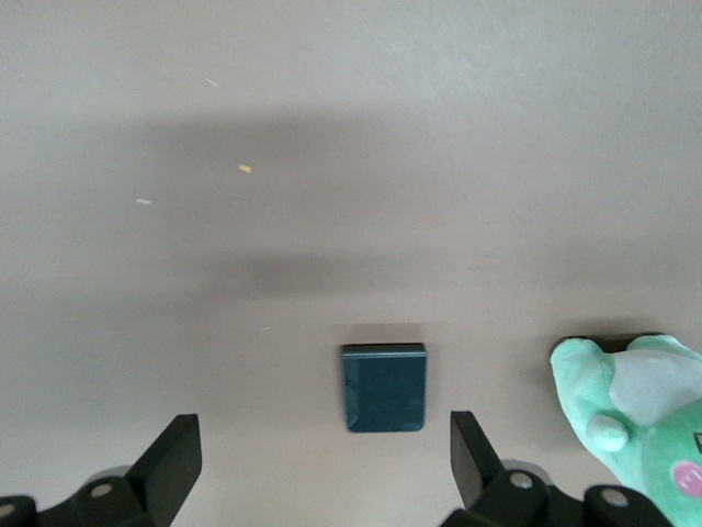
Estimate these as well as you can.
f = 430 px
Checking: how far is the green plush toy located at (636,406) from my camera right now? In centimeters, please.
~27.2 centimeters
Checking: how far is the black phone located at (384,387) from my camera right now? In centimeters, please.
~36.3 centimeters
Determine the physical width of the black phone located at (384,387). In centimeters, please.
~7.1 centimeters
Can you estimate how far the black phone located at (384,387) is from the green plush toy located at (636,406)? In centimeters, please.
~18.2 centimeters
